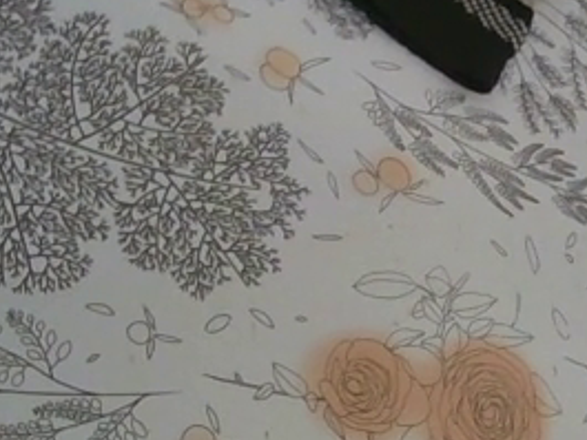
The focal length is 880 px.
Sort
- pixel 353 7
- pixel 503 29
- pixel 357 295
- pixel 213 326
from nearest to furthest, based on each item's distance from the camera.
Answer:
pixel 213 326 < pixel 357 295 < pixel 353 7 < pixel 503 29

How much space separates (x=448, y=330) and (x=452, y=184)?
4.9 centimetres

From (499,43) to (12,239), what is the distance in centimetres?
17.6

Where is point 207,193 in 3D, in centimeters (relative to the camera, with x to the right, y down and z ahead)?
(-2.3, -0.7, 24.4)

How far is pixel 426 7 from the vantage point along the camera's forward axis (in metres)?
0.29

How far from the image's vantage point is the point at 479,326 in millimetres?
267

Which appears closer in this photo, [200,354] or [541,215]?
[200,354]

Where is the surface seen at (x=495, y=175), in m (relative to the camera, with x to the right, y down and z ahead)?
(0.068, -0.015, 0.290)

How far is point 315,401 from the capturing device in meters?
0.24

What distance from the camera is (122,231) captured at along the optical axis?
0.23m

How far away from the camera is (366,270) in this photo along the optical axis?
257 mm

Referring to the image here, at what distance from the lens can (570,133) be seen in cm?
31.2

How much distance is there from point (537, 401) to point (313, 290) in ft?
0.27

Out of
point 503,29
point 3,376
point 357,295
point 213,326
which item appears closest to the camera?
point 3,376

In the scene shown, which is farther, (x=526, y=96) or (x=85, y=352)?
(x=526, y=96)

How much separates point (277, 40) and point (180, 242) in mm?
74

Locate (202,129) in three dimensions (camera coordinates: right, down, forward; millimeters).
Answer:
(-25, -25, 250)

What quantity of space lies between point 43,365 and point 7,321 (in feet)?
0.04

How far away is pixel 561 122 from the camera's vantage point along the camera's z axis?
0.31m

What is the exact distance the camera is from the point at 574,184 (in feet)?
1.00

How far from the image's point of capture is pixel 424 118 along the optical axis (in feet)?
0.93

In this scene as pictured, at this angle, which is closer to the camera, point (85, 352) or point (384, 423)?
point (85, 352)

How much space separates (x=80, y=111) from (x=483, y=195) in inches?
5.06
